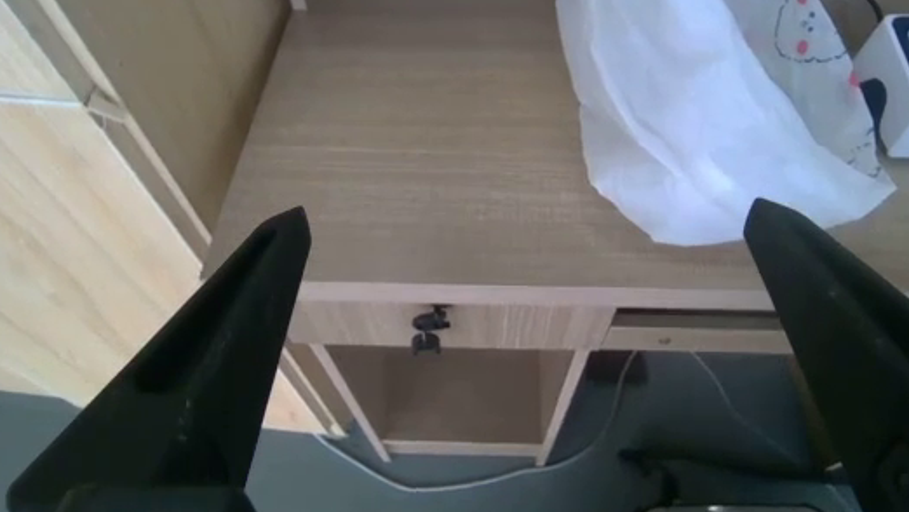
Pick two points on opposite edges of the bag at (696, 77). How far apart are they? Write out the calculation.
Real size ~ 22.4 cm
Edges: (579, 100), (844, 49)
Apparent size = sqrt((844 - 579)**2 + (100 - 49)**2) = 270 px
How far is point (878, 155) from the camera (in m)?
0.487
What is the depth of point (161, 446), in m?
0.073
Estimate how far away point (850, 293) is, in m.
0.098
